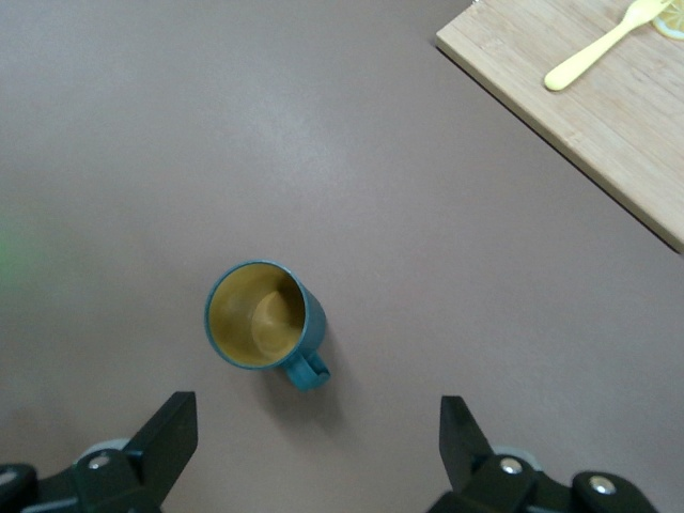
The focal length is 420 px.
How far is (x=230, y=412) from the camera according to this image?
38.7cm

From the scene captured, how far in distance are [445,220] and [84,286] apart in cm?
38.2

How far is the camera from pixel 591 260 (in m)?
0.382

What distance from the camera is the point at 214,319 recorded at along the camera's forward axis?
324 millimetres

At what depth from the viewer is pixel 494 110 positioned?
0.432m

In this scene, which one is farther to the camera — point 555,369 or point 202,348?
point 202,348

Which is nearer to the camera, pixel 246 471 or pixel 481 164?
pixel 246 471

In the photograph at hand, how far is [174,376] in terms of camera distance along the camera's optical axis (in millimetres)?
401

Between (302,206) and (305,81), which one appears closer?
(302,206)

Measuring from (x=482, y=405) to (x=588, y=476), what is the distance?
0.914ft

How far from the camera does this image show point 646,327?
14.23 inches

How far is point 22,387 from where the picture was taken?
1.368 feet

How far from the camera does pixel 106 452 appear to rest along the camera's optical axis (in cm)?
10.6

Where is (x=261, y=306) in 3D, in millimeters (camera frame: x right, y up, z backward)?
(-82, -44, -405)

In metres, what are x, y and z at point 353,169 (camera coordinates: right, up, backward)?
(0.008, 0.096, -0.434)

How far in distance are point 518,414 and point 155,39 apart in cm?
58.4

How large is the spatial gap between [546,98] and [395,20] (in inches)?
7.64
